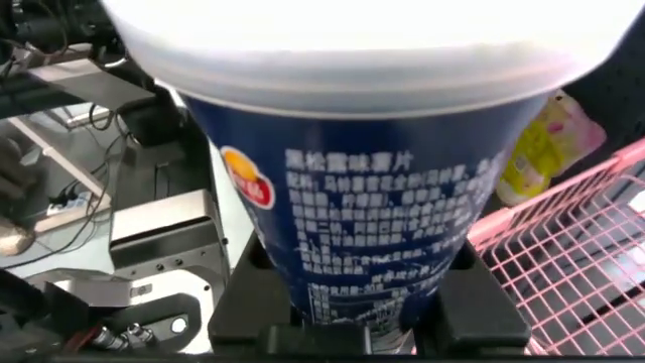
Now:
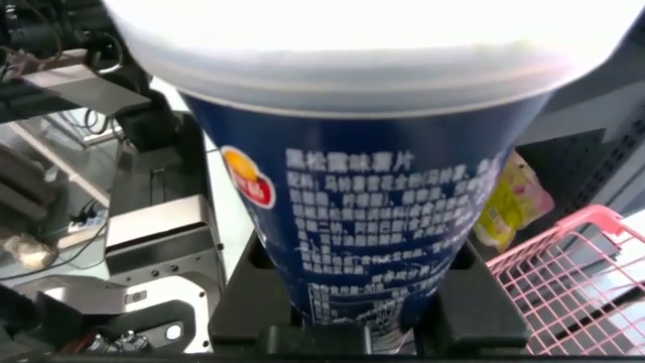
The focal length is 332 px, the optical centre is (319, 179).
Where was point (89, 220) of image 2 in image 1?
[69, 202]
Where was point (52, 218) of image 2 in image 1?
[30, 201]
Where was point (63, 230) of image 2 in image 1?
[42, 213]
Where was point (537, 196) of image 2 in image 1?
[581, 131]
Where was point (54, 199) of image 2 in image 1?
[34, 182]
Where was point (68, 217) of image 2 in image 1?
[46, 199]
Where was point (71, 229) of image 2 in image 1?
[49, 212]
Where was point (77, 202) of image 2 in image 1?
[57, 183]
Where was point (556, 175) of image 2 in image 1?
[606, 104]
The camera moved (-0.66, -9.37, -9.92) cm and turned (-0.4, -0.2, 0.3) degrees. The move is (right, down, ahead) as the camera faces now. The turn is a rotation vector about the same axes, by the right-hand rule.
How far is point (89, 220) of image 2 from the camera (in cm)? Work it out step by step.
In image 1: (69, 202)
Lens distortion: small
With the camera's turn undone = (69, 202) rotated by (0.4, 0.2, -0.3) degrees = (71, 201)
Disparity in y = 201 - 220 = -19 px
Pixels from centre = 201 - 179 = 22 px
Depth = (focal length * move down - pixels from centre * move ahead) / disparity = (332 * (-9.37) - 22 * (-9.92)) / (-19) = (-3110.84 - (-218.24)) / (-19) = -2892.6 / (-19) = 152.2 cm
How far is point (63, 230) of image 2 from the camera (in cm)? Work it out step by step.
In image 1: (42, 213)
Lens distortion: small
With the camera's turn undone = (42, 213) rotated by (0.4, 0.2, -0.3) degrees = (44, 212)
Disparity in x = 44 - 63 = -19 px
Pixels from centre = 44 - 319 = -275 px
Depth = (focal length * move right - pixels from centre * move ahead) / disparity = (332 * (-0.66) - (-275) * (-9.92)) / (-19) = (-219.12 - 2728) / (-19) = -2947.12 / (-19) = 155.1 cm
